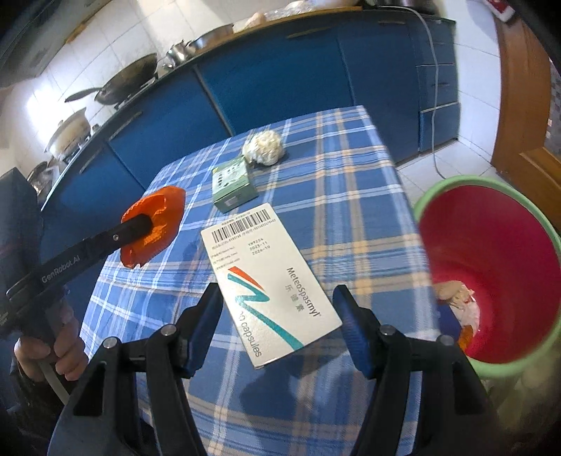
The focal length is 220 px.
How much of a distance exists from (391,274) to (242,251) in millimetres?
118

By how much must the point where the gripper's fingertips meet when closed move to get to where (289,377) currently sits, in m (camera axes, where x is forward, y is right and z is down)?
(0.004, 0.008, 0.072)

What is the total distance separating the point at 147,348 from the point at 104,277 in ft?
1.38

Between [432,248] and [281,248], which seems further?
[432,248]

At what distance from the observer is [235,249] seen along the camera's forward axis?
121 millimetres

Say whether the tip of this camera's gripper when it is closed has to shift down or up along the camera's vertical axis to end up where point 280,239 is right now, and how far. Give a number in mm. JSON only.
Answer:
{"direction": "up", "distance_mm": 32}

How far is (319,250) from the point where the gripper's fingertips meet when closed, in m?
0.08

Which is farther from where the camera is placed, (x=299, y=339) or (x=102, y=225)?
(x=102, y=225)

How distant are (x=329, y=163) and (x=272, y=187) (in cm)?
8.2

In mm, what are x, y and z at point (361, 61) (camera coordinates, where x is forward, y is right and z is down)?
(556, 301, -615)

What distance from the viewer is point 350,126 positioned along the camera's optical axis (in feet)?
1.04

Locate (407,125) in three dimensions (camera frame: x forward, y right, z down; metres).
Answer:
(0.793, 0.615, -0.505)

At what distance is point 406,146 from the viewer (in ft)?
2.88

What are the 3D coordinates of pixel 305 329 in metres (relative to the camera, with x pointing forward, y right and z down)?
(0.095, 0.013, 0.047)

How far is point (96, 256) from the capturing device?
0.362 feet

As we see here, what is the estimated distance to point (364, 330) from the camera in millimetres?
77

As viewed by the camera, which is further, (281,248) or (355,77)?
(355,77)

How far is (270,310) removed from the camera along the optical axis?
0.10m

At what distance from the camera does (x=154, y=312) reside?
0.22 m

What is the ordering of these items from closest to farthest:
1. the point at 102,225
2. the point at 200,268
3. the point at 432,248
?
the point at 200,268
the point at 432,248
the point at 102,225

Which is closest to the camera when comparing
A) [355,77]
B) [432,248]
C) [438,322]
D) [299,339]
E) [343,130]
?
[299,339]

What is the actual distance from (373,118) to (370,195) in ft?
2.43

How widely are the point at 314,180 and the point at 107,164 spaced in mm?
732

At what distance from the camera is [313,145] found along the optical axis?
31.5 centimetres

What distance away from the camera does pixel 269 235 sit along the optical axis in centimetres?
12.4

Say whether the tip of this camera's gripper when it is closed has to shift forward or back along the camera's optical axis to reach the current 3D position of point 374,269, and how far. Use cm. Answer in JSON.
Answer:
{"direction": "forward", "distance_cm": 3.3}

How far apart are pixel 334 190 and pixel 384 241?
0.289 feet
